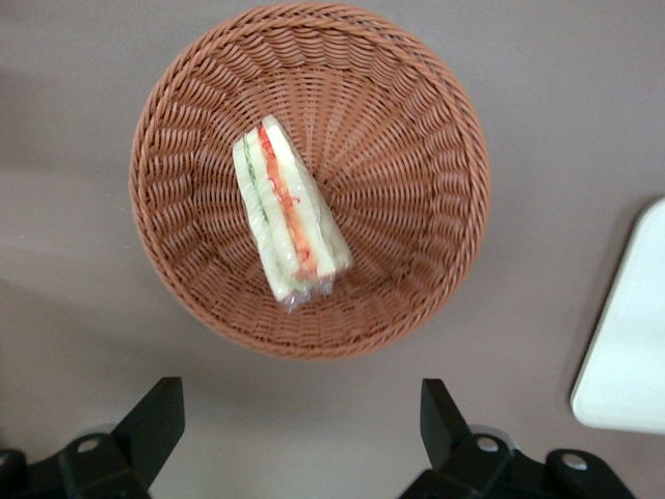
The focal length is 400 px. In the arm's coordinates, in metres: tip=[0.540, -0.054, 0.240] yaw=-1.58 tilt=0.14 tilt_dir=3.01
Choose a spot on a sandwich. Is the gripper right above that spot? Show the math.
Sandwich: at (289, 224)
Where the gripper would land: (319, 279)
Error right in the picture ~ -0.021 m
Error up in the picture ~ 0.034 m
Picture right, in the arm's axes = (cos(yaw), sin(yaw)) = (cos(-1.58), sin(-1.58)) = (-0.009, -1.000)
Picture up, in the arm's axes = (-sin(yaw), cos(yaw)) = (1.000, -0.009)
Move = error right * picture right + error up * picture up = -0.021 * (-0.009, -1.000) + 0.034 * (1.000, -0.009) = (0.034, 0.021) m
Target = tip + move = (0.540, -0.054) + (0.034, 0.021) = (0.574, -0.033) m
Distance to move = sqrt(0.034**2 + 0.021**2) = 0.040 m
Lined up (within 0.02 m)? 0.040 >= 0.02, so no
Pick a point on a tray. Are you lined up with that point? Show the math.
Tray: at (629, 343)
Where the gripper would land: (319, 279)
Error right in the picture ~ 0.323 m
Error up in the picture ~ -0.124 m
Picture right, in the arm's axes = (cos(yaw), sin(yaw)) = (cos(-1.58), sin(-1.58)) = (-0.009, -1.000)
Picture up, in the arm's axes = (-sin(yaw), cos(yaw)) = (1.000, -0.009)
Move = error right * picture right + error up * picture up = 0.323 * (-0.009, -1.000) + (-0.124) * (1.000, -0.009) = (-0.127, -0.322) m
Target = tip + move = (0.540, -0.054) + (-0.127, -0.322) = (0.413, -0.376) m
Distance to move = sqrt((-0.127)**2 + (-0.322)**2) = 0.346 m
Lined up (within 0.02 m)? 0.346 >= 0.02, so no
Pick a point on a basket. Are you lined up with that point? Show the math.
Basket: at (416, 125)
Where the gripper would land: (319, 279)
Error right in the picture ~ 0.080 m
Error up in the picture ~ 0.100 m
Picture right, in the arm's axes = (cos(yaw), sin(yaw)) = (cos(-1.58), sin(-1.58)) = (-0.009, -1.000)
Picture up, in the arm's axes = (-sin(yaw), cos(yaw)) = (1.000, -0.009)
Move = error right * picture right + error up * picture up = 0.080 * (-0.009, -1.000) + 0.100 * (1.000, -0.009) = (0.099, -0.081) m
Target = tip + move = (0.540, -0.054) + (0.099, -0.081) = (0.639, -0.135) m
Distance to move = sqrt(0.099**2 + (-0.081)**2) = 0.128 m
Lined up (within 0.02 m)? 0.128 >= 0.02, so no
